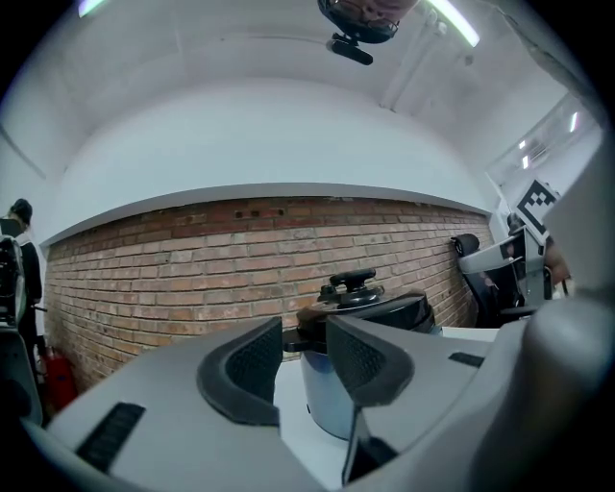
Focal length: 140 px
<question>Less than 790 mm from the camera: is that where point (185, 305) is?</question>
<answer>Yes</answer>
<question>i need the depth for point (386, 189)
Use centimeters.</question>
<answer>The camera is 67.1 cm from point (386, 189).</answer>
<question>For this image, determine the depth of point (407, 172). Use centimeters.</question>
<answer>Around 75.4 cm.</answer>
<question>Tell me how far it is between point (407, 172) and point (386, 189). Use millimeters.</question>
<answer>It's about 301 mm.</answer>
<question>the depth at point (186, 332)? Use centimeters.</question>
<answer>The depth is 42.4 cm.</answer>
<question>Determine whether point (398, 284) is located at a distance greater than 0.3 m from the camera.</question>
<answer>Yes</answer>
